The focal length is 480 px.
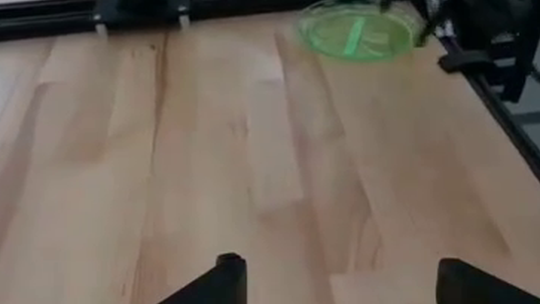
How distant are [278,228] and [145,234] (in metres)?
0.109

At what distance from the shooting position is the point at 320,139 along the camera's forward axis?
0.473 m

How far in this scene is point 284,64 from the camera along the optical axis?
0.582m

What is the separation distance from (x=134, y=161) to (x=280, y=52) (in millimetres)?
235

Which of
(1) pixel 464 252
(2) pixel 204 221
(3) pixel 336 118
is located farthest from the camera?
(3) pixel 336 118

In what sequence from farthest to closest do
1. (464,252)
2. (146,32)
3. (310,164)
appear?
1. (146,32)
2. (310,164)
3. (464,252)

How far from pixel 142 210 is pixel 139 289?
8.2 cm

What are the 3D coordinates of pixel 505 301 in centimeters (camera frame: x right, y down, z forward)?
(4.0, 2.5, 7.7)

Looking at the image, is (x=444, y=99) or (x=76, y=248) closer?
(x=76, y=248)

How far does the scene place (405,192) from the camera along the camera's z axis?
1.340 feet

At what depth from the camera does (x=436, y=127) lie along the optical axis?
1.555 feet

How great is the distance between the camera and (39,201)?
0.436 meters

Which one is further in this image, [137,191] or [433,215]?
[137,191]

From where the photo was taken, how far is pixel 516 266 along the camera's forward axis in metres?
0.342

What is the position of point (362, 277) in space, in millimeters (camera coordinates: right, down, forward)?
(68, 93, 346)

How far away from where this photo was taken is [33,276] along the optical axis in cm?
37.3

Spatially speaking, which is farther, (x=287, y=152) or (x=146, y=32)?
(x=146, y=32)

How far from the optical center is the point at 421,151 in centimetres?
44.8

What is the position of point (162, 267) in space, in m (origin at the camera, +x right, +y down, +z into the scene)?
(-0.081, 0.089, 0.368)

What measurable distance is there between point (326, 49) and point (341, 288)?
1.118ft

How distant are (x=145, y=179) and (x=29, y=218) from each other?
100mm

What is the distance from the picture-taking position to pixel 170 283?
1.170 ft

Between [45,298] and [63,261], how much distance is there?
3.4 centimetres
